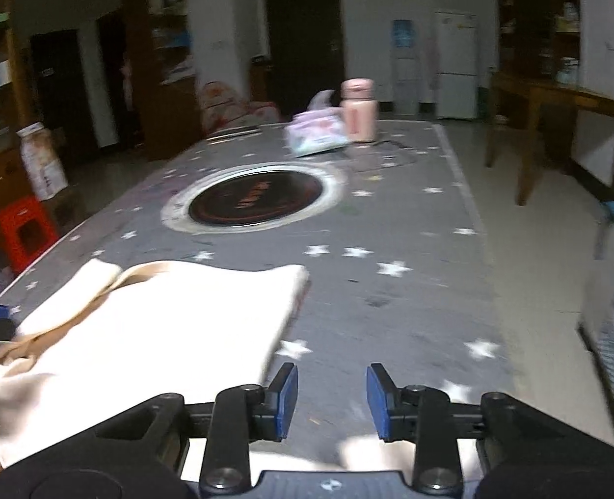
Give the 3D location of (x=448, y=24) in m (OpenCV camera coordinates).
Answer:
(1.611, -2.733, 3.499)

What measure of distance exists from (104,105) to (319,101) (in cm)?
457.4

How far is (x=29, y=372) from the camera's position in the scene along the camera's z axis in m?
0.269

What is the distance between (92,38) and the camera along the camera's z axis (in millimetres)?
3713

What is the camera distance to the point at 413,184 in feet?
1.902

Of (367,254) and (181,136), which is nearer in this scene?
(367,254)

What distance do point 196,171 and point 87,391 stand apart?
59.8 cm

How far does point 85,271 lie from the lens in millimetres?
412

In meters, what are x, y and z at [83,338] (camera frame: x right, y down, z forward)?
(-0.231, 0.085, 0.315)

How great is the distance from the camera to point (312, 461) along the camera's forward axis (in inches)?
8.02

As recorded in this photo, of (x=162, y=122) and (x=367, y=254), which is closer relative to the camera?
(x=367, y=254)

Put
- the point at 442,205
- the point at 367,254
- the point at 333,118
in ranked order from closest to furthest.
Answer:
the point at 367,254 → the point at 442,205 → the point at 333,118

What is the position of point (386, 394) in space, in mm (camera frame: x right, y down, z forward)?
(23, 41, 97)

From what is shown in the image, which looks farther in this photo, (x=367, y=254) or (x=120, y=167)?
(x=120, y=167)

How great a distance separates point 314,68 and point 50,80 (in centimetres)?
357.0

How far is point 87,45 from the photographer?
3757 millimetres

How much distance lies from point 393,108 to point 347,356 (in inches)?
188.38

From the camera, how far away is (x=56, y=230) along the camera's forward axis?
6.015 feet

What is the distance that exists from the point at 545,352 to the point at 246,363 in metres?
1.165

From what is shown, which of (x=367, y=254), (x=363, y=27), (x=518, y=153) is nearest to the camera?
(x=367, y=254)

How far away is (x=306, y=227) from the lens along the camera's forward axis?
1.564ft

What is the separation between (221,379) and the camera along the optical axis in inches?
10.24

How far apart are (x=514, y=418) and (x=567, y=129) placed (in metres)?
3.293
